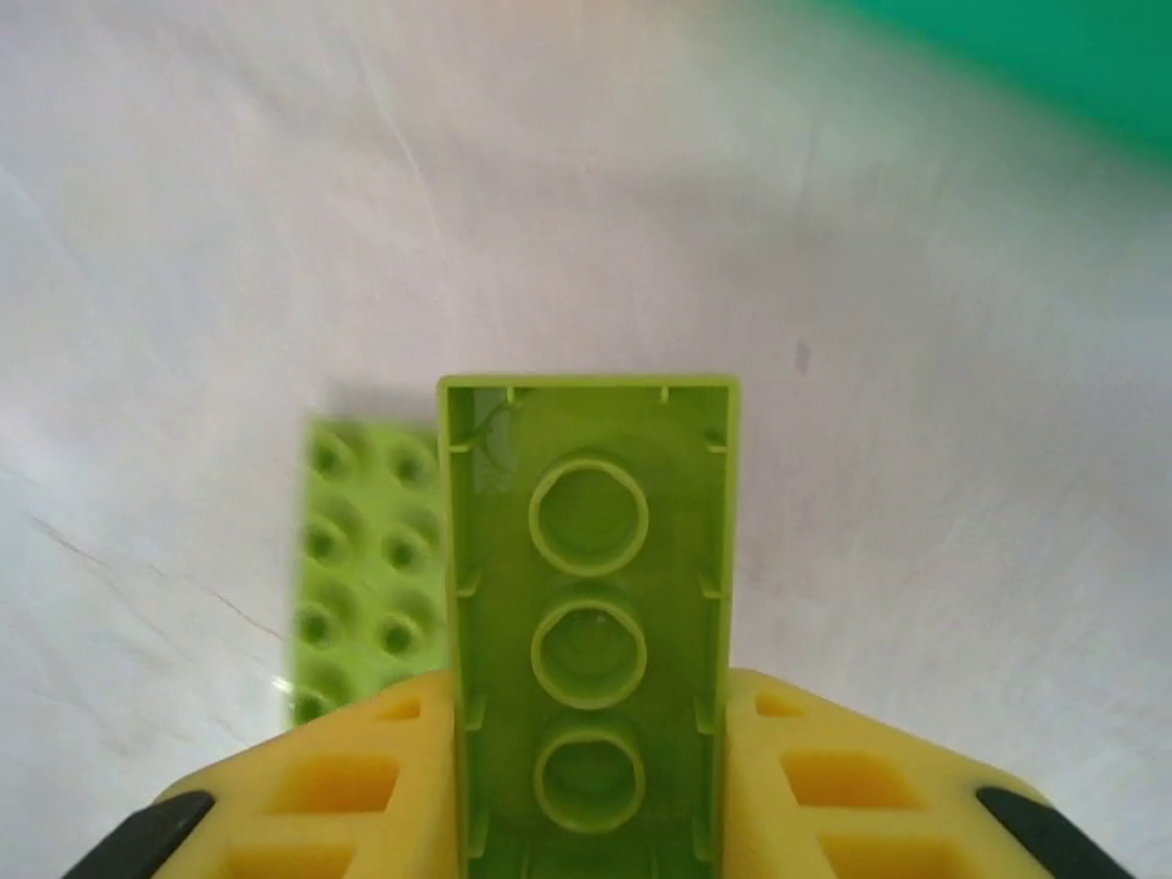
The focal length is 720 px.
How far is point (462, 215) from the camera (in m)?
0.15
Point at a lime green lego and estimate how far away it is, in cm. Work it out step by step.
Location: (592, 486)
Opposite edges: (453, 627), (727, 627)
Size in pixels = 727 - 453 = 274 px
Physical size ≈ 3.0 cm
Distance = focal length · physical size / size in pixels = 720 · 3.0 / 274 = 7.9 cm
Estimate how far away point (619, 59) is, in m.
0.14
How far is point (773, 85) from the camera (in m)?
0.14
